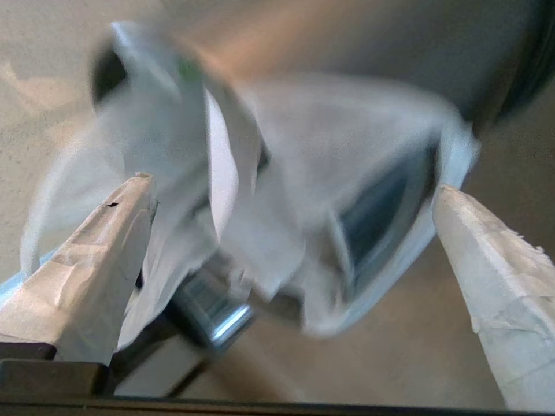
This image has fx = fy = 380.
<question>Compute the depth of the point at (2, 229) in camera coordinates. Say it as you would aloud.</question>
<answer>forty-three centimetres</answer>
<question>Compute the depth of the point at (18, 138) in camera coordinates. Say it as you would aloud.</question>
<answer>forty-seven centimetres</answer>
<question>Compute the depth of the point at (19, 75) in camera coordinates. Say it as you would aloud.</question>
<answer>fifty centimetres</answer>
<question>Compute the depth of the point at (3, 271) in camera coordinates. Say it as you would aloud.</question>
<answer>forty-one centimetres</answer>
<question>Compute the depth of the point at (17, 153) in camera coordinates. Say it as you would aloud.</question>
<answer>forty-six centimetres</answer>
<question>Compute the depth of the point at (404, 342) in camera coordinates. Say it as you would aloud.</question>
<answer>seventy-three centimetres</answer>
<question>Looking at this photo, what's the depth of the point at (437, 351)? Say it as you would aloud.</question>
<answer>sixty-eight centimetres</answer>
